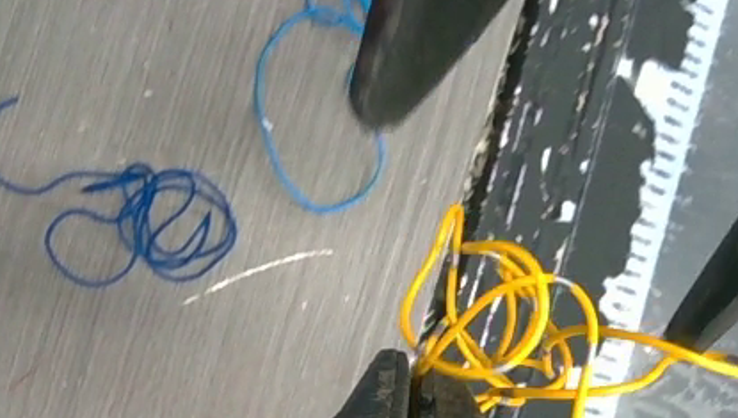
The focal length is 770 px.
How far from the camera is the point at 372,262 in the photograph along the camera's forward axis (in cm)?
41.5

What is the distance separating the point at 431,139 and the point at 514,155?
5.4 cm

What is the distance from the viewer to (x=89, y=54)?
1.216ft

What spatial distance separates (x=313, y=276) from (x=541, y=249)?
0.450 ft

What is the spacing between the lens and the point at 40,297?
0.362 metres

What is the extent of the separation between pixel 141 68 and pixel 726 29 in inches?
14.12

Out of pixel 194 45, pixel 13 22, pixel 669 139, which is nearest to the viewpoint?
pixel 13 22

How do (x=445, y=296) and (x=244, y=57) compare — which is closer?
(x=244, y=57)

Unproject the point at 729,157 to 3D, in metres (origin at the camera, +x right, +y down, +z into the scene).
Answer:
(0.236, -0.034, 0.490)

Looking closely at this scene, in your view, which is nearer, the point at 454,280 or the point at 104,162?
the point at 104,162

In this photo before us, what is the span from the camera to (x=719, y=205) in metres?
0.487

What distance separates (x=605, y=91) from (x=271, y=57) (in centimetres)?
20.1

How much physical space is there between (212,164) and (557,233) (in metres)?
0.202

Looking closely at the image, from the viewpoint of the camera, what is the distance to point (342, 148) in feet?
1.344

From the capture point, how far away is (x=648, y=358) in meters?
0.469

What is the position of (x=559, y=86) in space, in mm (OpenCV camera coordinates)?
(112, -71, 452)

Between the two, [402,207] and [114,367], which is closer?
[114,367]

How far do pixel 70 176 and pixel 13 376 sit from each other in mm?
95

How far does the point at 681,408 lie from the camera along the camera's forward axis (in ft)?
1.566

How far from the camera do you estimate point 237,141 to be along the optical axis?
39.2 cm

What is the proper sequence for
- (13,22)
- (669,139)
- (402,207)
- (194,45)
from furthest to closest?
(669,139)
(402,207)
(194,45)
(13,22)

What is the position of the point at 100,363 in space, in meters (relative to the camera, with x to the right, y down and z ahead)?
(-0.127, 0.074, 0.370)

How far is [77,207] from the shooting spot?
1.207 feet
